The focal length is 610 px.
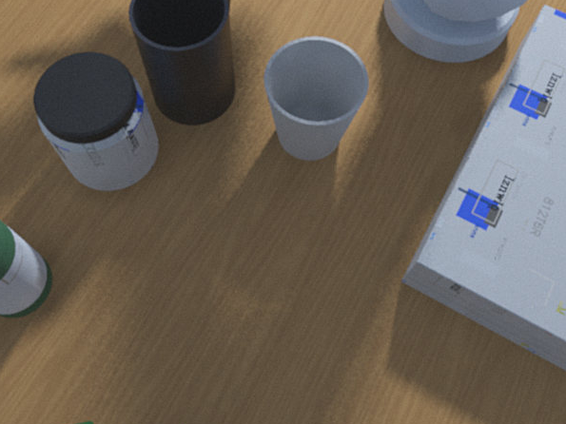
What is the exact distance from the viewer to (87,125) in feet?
1.426

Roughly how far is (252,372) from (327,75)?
252 millimetres

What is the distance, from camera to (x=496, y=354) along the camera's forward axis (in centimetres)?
48.2

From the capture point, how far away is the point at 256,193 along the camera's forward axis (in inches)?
20.71

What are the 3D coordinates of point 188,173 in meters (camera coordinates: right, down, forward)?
(-0.083, -0.034, 0.531)

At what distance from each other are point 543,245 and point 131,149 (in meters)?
0.322

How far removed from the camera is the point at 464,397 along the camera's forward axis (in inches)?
18.50

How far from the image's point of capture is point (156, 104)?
550mm

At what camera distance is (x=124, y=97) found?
17.47 inches

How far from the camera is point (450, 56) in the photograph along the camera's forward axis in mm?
568

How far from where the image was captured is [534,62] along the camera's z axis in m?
0.517

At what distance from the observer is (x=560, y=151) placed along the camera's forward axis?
48.6 centimetres

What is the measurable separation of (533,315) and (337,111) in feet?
0.759

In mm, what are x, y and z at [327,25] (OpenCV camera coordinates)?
(44, -185, 594)

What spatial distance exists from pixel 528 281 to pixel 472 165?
97mm

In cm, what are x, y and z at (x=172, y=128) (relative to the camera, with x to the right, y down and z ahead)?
(-10.1, -7.6, 54.7)

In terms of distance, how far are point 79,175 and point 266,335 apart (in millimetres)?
201
